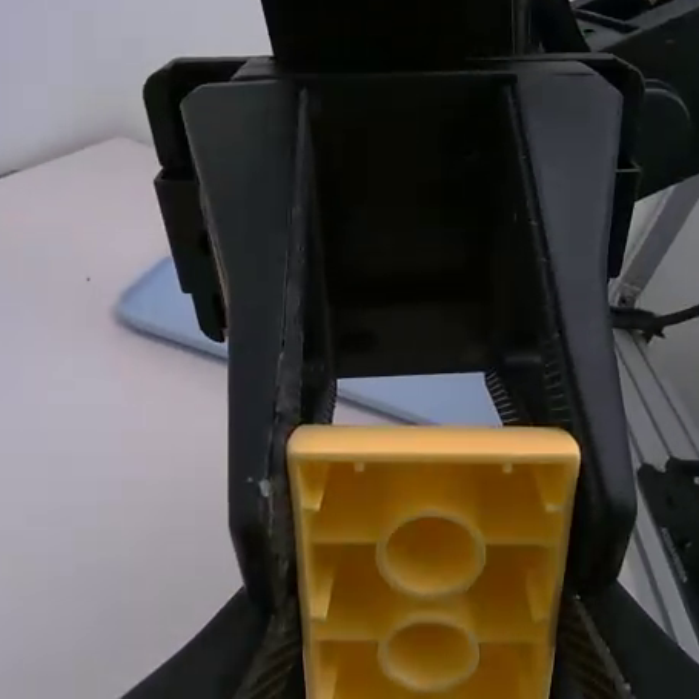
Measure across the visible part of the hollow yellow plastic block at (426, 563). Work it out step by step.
Actual size ≈ 3.0 cm
Endpoints: (298, 563), (566, 563)
Size in pixels = 566 - 298 = 268 px
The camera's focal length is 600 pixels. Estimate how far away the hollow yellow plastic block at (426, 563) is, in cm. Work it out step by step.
Distance = focal length · actual size / size in pixels = 600 · 3.0 / 268 = 6.7 cm
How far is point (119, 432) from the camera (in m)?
0.402
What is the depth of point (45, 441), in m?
0.373
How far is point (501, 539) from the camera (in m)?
0.069
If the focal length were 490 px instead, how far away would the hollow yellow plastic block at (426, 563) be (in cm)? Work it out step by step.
Distance = focal length · actual size / size in pixels = 490 · 3.0 / 268 = 5.5 cm
